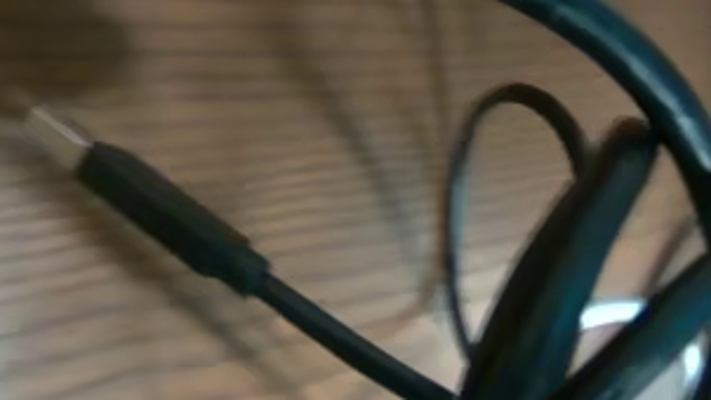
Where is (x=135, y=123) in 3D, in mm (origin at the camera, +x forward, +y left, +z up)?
(148, 43, 15)

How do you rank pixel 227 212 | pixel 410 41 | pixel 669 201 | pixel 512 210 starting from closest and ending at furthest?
pixel 227 212 → pixel 410 41 → pixel 512 210 → pixel 669 201

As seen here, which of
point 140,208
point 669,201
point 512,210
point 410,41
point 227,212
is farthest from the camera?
point 669,201

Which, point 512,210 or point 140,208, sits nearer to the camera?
point 140,208

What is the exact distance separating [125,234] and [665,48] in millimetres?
229

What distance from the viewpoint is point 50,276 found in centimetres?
14.2

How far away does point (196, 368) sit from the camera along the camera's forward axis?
0.174m

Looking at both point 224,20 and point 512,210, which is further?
point 512,210

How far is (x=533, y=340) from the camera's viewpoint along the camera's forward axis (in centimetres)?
7.6

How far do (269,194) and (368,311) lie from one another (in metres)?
0.054

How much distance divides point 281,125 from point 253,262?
0.032 meters

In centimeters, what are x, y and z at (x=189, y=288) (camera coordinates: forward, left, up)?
(16.7, 3.7, -2.0)

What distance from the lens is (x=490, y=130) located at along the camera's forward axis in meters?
0.231

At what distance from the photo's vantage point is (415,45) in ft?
0.653

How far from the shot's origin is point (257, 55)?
0.165m

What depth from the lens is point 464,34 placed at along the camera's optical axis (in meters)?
0.212

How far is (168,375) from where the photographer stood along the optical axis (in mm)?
168

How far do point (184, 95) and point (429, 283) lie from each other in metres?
0.106

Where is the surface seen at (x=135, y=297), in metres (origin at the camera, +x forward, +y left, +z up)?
(0.157, 0.046, -0.020)

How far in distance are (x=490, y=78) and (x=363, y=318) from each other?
0.255ft

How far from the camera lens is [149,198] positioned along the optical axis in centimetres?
14.7

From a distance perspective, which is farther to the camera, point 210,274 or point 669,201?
point 669,201

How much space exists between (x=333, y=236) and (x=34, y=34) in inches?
3.51
